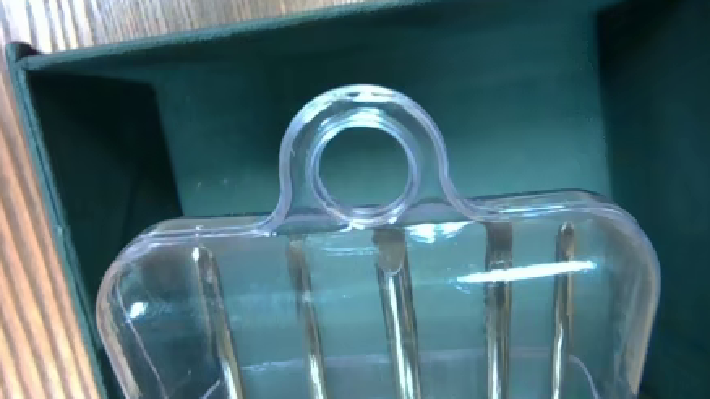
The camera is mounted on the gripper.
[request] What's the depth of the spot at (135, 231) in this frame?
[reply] The camera is 18.0 centimetres from the spot at (135, 231).
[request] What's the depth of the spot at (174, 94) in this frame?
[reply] The camera is 21.2 centimetres from the spot at (174, 94).
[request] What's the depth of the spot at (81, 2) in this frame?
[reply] The camera is 21.0 centimetres from the spot at (81, 2).
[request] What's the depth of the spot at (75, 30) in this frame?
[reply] The camera is 21.2 centimetres from the spot at (75, 30).
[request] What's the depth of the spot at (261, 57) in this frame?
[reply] The camera is 19.9 centimetres from the spot at (261, 57).
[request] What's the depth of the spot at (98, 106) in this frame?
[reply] The camera is 17.0 centimetres from the spot at (98, 106).
